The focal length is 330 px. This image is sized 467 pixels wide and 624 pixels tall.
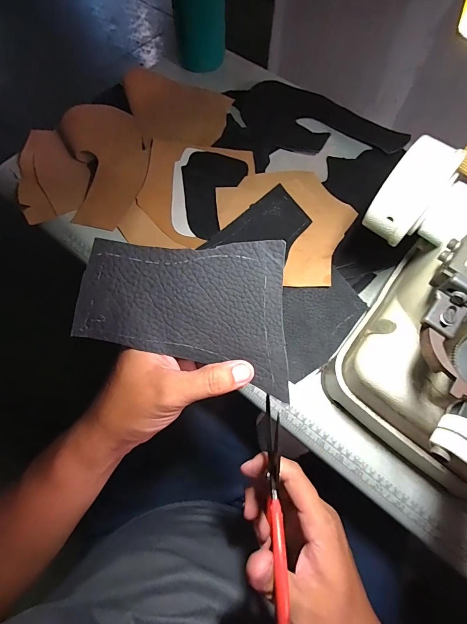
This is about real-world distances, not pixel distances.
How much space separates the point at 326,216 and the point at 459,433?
1.130 feet

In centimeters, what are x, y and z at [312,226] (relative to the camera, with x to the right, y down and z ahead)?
(11.0, -12.0, 46.1)

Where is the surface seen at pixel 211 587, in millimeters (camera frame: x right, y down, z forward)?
(-20, 244, 292)

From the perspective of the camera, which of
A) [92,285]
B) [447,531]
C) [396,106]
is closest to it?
[92,285]

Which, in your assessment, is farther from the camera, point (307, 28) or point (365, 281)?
point (307, 28)

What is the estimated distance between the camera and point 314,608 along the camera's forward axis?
234 mm

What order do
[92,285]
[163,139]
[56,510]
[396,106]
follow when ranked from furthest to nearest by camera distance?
[396,106] → [163,139] → [56,510] → [92,285]

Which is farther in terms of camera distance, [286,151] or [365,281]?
[286,151]

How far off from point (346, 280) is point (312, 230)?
8.6 centimetres

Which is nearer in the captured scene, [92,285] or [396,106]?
[92,285]

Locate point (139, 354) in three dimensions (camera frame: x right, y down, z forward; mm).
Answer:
(-73, 33, 255)

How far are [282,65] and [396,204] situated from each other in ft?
4.00

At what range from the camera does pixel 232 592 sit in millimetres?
290

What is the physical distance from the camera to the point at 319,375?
39.5 centimetres

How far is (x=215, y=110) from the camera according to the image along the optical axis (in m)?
0.57

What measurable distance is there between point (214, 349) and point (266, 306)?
0.182 ft

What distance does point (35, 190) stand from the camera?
0.51 m

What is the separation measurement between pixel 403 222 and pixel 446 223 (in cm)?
3.2

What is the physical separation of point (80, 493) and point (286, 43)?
1406 mm

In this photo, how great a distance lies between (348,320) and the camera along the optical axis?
16.58 inches

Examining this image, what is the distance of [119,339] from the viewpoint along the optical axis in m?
0.25

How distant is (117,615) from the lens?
257 millimetres

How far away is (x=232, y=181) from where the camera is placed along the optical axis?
1.617 ft
